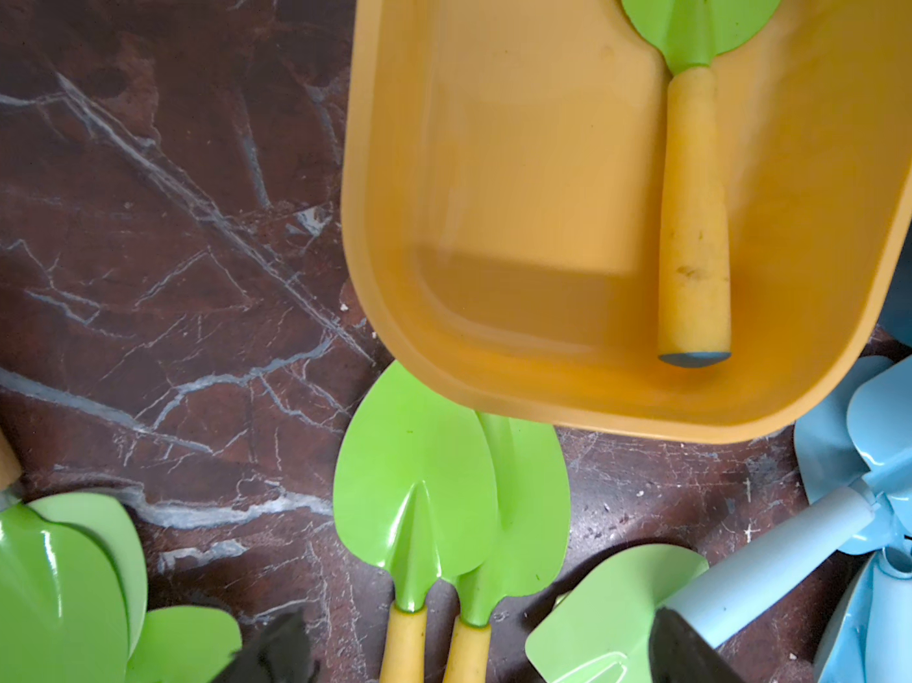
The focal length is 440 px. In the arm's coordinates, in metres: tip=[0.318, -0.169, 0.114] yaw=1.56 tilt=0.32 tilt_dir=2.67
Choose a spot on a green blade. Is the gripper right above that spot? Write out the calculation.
Green blade: at (416, 479)
Spot straight below the gripper: (445, 471)
Offset right in the picture ≈ -0.013 m
Offset up in the picture ≈ -0.004 m
Picture right, in the arm's axes = (cos(yaw), sin(yaw)) = (cos(1.56), sin(1.56)) = (0.011, 1.000)
Picture up, in the arm's axes = (-sin(yaw), cos(yaw)) = (-1.000, 0.011)
Move = offset right × picture right + offset up × picture up = -0.013 × (0.011, 1.000) + (-0.004) × (-1.000, 0.011) = (0.004, -0.013) m
New position = tip + move = (0.318, -0.169) + (0.004, -0.013) = (0.322, -0.182) m
Length of the move = √(0.004² + (-0.013)²) = 0.014 m
Lined up (within 0.02 m)? 0.014 < 0.02, so yes
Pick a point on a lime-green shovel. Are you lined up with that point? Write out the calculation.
Lime-green shovel: at (693, 30)
Spot straight below the gripper: (445, 471)
Offset right in the picture ≈ 0.094 m
Offset up in the picture ≈ 0.160 m
Picture right, in the arm's axes = (cos(yaw), sin(yaw)) = (cos(1.56), sin(1.56)) = (0.011, 1.000)
Picture up, in the arm's axes = (-sin(yaw), cos(yaw)) = (-1.000, 0.011)
Move = offset right × picture right + offset up × picture up = 0.094 × (0.011, 1.000) + 0.160 × (-1.000, 0.011) = (-0.159, 0.096) m
New position = tip + move = (0.318, -0.169) + (-0.159, 0.096) = (0.159, -0.073) m
Length of the move = √((-0.159)² + 0.096²) = 0.186 m
Lined up (within 0.02 m)? 0.186 ≥ 0.02, so no
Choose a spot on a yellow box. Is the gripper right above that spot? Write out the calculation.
Yellow box: at (507, 131)
Spot straight below the gripper: (445, 471)
Offset right in the picture ≈ 0.027 m
Offset up in the picture ≈ 0.128 m
Picture right, in the arm's axes = (cos(yaw), sin(yaw)) = (cos(1.56), sin(1.56)) = (0.011, 1.000)
Picture up, in the arm's axes = (-sin(yaw), cos(yaw)) = (-1.000, 0.011)
Move = offset right × picture right + offset up × picture up = 0.027 × (0.011, 1.000) + 0.128 × (-1.000, 0.011) = (-0.128, 0.028) m
New position = tip + move = (0.318, -0.169) + (-0.128, 0.028) = (0.190, -0.141) m
Length of the move = √((-0.128)² + 0.028²) = 0.131 m
Lined up (within 0.02 m)? 0.131 ≥ 0.02, so no
